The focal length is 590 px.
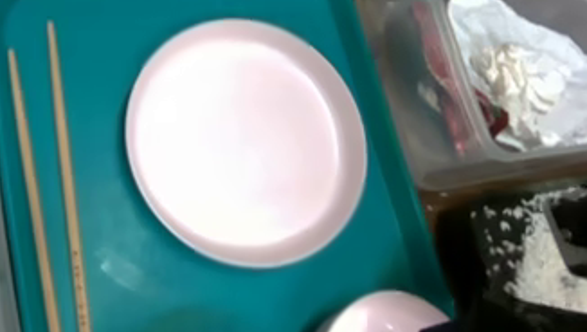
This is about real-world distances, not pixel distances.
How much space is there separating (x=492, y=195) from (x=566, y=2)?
24.5cm

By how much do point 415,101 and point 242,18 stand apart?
15.5cm

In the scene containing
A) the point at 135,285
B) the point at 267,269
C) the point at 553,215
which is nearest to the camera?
the point at 553,215

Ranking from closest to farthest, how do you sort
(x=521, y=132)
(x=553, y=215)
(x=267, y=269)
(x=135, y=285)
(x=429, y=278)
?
(x=553, y=215), (x=135, y=285), (x=267, y=269), (x=429, y=278), (x=521, y=132)

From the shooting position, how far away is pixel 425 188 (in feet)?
1.657

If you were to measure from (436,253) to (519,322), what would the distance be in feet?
1.380

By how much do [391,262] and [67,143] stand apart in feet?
0.856

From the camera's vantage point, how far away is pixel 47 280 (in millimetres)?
363

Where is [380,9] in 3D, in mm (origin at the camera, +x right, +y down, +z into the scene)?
(74, -135, 512)

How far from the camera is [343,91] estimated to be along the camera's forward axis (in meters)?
0.472

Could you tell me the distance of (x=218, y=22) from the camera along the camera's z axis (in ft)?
1.437

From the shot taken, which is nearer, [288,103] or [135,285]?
[135,285]

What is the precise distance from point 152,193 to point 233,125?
0.084 m

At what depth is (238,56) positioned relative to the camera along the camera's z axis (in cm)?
45.2

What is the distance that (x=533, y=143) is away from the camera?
0.533 meters

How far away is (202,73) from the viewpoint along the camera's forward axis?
1.436ft

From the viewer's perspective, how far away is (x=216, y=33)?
17.30 inches

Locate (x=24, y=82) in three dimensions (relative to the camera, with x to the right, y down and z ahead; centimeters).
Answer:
(-18.8, -5.8, 38.4)

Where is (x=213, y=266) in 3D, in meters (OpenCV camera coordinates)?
(-0.057, 0.070, 0.417)

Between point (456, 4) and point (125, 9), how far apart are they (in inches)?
12.11

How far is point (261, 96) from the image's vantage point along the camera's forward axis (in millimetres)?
459

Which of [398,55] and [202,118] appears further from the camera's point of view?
[398,55]
